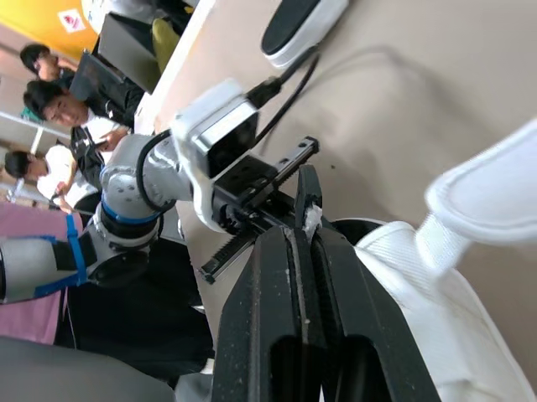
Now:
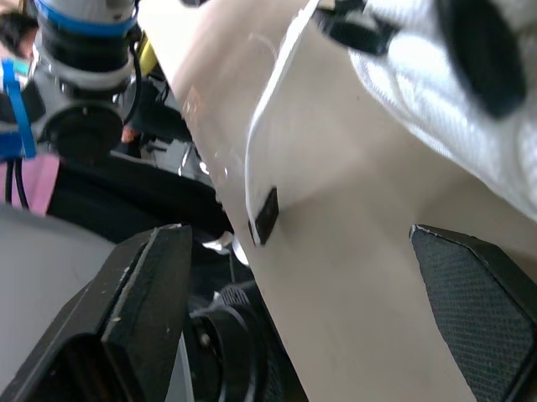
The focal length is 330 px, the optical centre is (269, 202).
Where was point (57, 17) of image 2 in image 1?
[117, 221]
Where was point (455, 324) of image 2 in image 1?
on the gripper
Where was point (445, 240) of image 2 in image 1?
on the gripper
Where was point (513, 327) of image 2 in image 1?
on the gripper
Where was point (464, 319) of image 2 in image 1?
on the gripper
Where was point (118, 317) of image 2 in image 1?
on the gripper
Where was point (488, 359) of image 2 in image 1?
on the gripper
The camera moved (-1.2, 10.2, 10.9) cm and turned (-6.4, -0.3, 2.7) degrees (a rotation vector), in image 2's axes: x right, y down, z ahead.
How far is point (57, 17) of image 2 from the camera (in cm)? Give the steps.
Same point in image 1: (117, 221)
Lens distortion: small
Corrected for the turn = (117, 221) rotated by (6.4, 0.3, -2.7) degrees = (119, 191)
Parallax in y = 191 − 17 = 174 px
Pixels from centre = 191 − 202 = -11 px
Depth = (focal length × move down − pixels from centre × move ahead) ÷ parallax = (330 × 10.2 − (-11) × 10.9) ÷ 174 = (3366 − (-119.9)) ÷ 174 = 3485.9 ÷ 174 = 20.0 cm
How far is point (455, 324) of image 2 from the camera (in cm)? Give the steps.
Same point in image 1: it moves with the camera, so can't triangulate
Depth ≈ 7.7 cm
